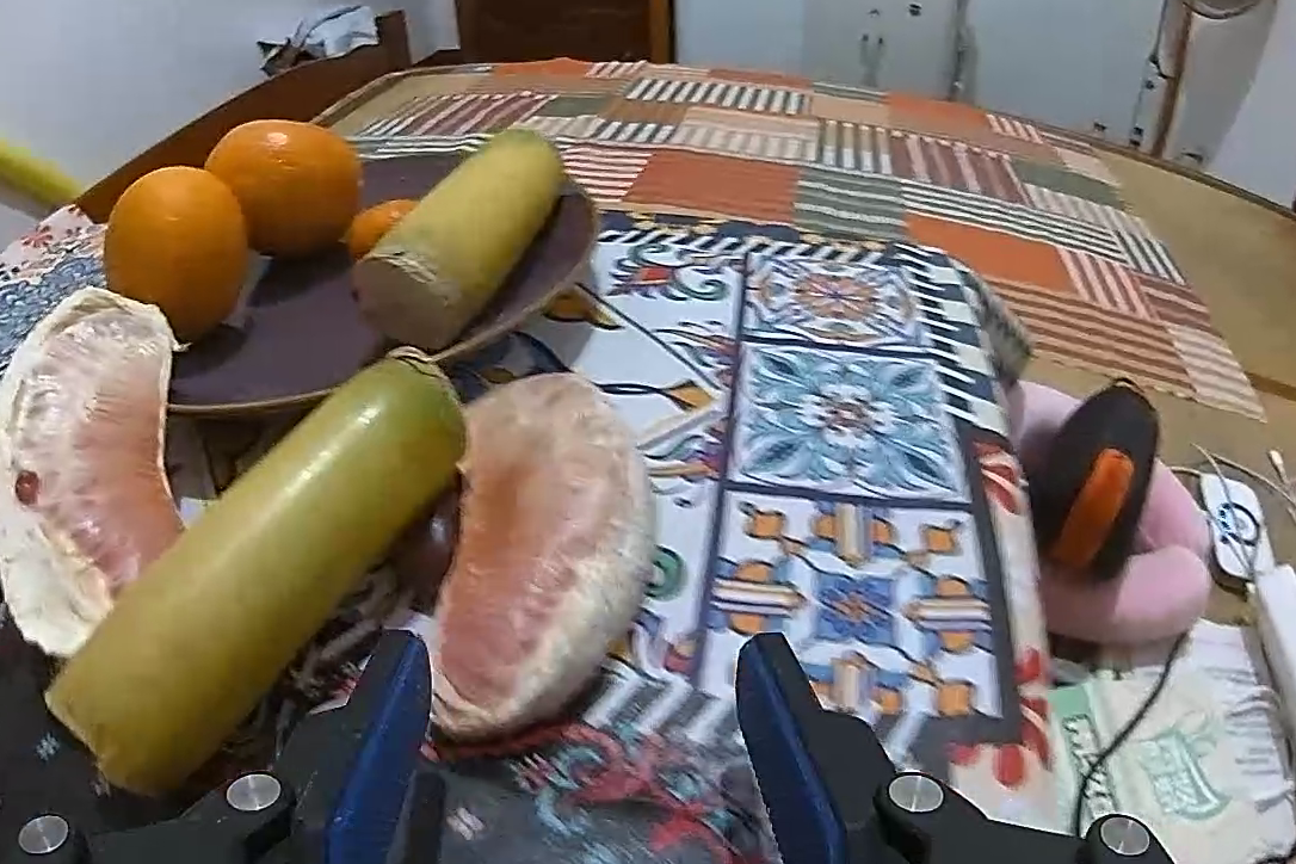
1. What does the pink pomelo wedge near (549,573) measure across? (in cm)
Approximately 4.2 cm.
